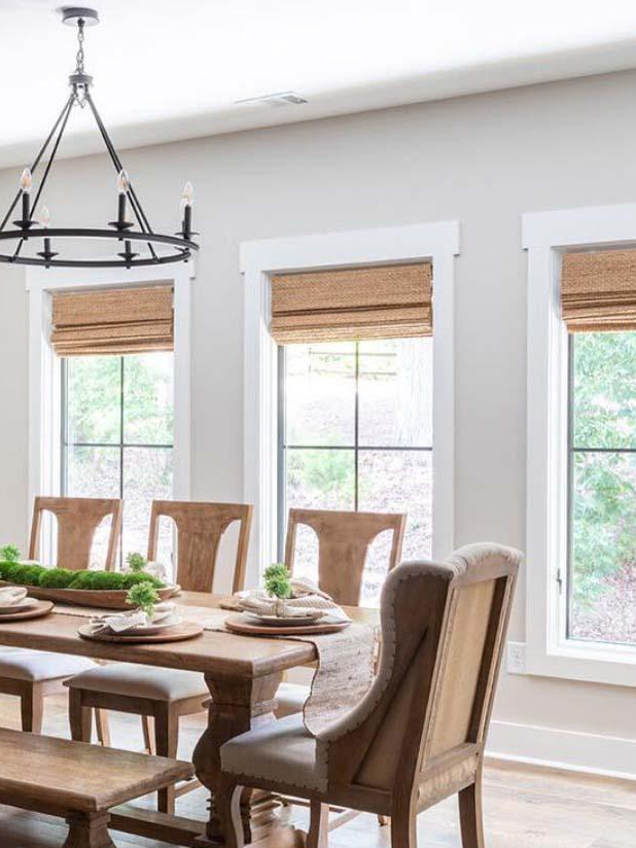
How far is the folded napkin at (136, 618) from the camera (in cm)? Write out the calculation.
Edges: (81, 631), (174, 613)
Real span ≈ 25.0 cm
Apparent span = √((174 - 81)² + (631 - 613)²) = 95 px
Focal length ≈ 1220 px
Distance from the camera = focal length · real span / apparent span = 1220 · 25.0 / 95 = 321.1 cm
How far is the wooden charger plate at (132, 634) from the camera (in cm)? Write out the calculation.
Edges: (78, 636), (203, 631)
Real span ≈ 32.4 cm
Apparent span = √((203 - 78)² + (636 - 631)²) = 125 px
Distance from the camera = focal length · real span / apparent span = 1220 · 32.4 / 125 = 316.2 cm
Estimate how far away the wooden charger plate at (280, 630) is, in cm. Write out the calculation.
Edges: (223, 626), (345, 629)
Real span ≈ 32.7 cm
Apparent span = √((345 - 223)² + (629 - 626)²) = 122 px
Distance from the camera = focal length · real span / apparent span = 1220 · 32.7 / 122 = 327.0 cm
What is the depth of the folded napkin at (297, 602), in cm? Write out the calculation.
Edges: (234, 608), (343, 610)
Real span ≈ 30.2 cm
Apparent span = √((343 - 234)² + (610 - 608)²) = 109 px
Distance from the camera = focal length · real span / apparent span = 1220 · 30.2 / 109 = 338.0 cm
